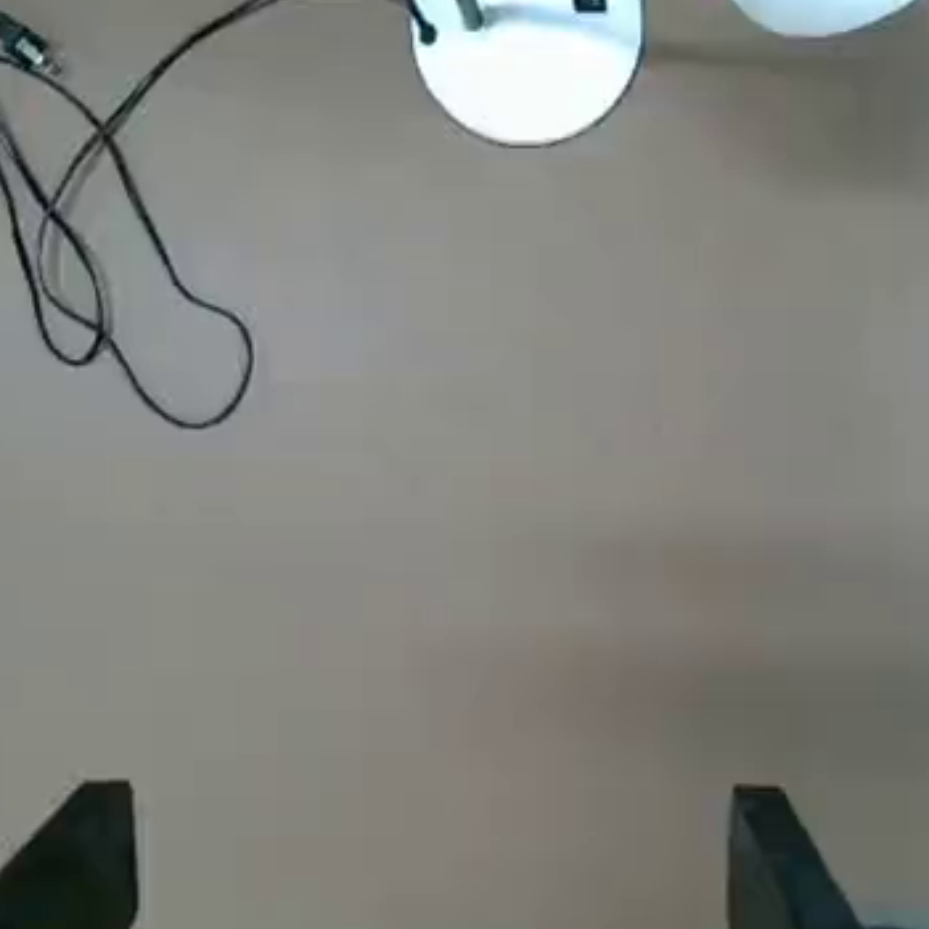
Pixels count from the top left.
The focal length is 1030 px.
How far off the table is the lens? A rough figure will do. 64cm
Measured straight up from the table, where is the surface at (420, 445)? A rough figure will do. 0cm
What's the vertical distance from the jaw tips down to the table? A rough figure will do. 49cm
